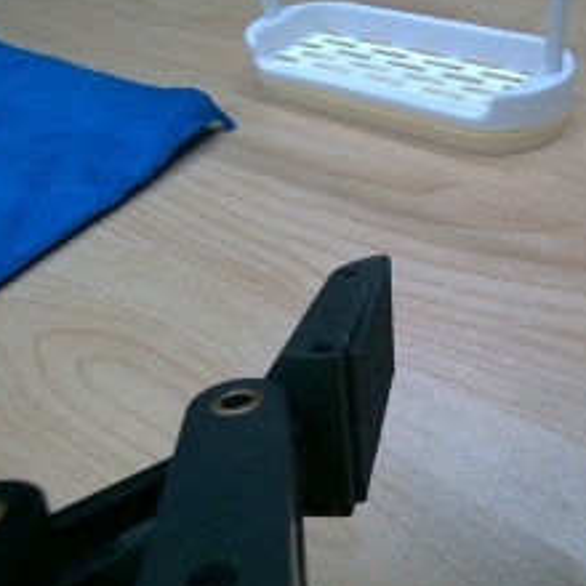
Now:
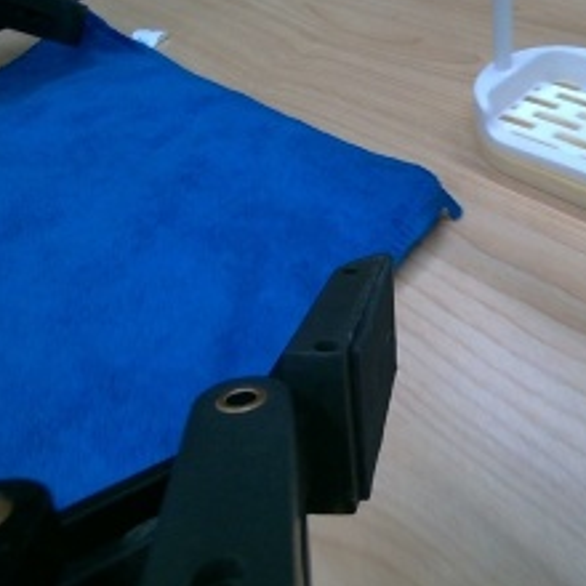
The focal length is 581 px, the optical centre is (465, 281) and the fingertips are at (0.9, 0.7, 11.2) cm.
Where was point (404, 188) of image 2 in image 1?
[180, 105]
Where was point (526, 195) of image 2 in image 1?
[290, 112]
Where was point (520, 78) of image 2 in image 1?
[290, 26]
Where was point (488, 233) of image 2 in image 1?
[255, 137]
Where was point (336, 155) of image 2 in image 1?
[133, 94]
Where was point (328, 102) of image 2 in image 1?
[137, 62]
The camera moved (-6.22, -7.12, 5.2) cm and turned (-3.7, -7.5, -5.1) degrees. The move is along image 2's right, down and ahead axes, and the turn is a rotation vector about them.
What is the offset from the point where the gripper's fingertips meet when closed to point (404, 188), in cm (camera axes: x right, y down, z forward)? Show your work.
Same point in image 1: (180, 105)
Lens distortion: small
Corrected for the turn = (180, 105) rotated by (3.7, 7.5, 5.1) degrees = (281, 53)
Shift in y = 53 - 188 = -135 px
Pixels from centre = 53 - 281 = -228 px
Depth = (focal length × move down - pixels from centre × move ahead) / shift = (581 × (-7.12) - (-228) × 5.2) / (-135) = (-4136.72 - (-1185.6)) / (-135) = -2951.12 / (-135) = 21.9 cm
Right of the camera = (x - centre x) × depth / focal length = (404 - 465) × 21.9 / 581 = -2.3 cm
Down from the camera = (y - centre y) × depth / focal length = (188 - 281) × 21.9 / 581 = -3.5 cm
From the fingertips = (right, down, depth) - fingertips = (-2.3, -3.5, 21.9) - (0.9, 0.7, 11.2) = (-3.2, -4.2, 10.7) cm
If I closed now, would that point be between the fingertips? no
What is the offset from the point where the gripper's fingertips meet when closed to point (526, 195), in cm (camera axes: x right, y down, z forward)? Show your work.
Same point in image 1: (290, 112)
Lens distortion: small
Corrected for the turn = (290, 112) rotated by (3.7, 7.5, 5.1) degrees = (384, 64)
Shift in x = 384 - 526 = -142 px
Pixels from centre = 384 - 465 = -81 px
Depth = (focal length × move right - pixels from centre × move ahead) / shift = (581 × (-6.22) - (-81) × 5.2) / (-142) = (-3613.82 - (-421.2)) / (-142) = -3192.62 / (-142) = 22.5 cm
Right of the camera = (x - centre x) × depth / focal length = (526 - 465) × 22.5 / 581 = 2.4 cm
Down from the camera = (y - centre y) × depth / focal length = (195 - 281) × 22.5 / 581 = -3.3 cm
From the fingertips = (right, down, depth) - fingertips = (2.4, -3.3, 22.5) - (0.9, 0.7, 11.2) = (1.5, -4.0, 11.3) cm
If I closed now, would that point be between the fingertips? no
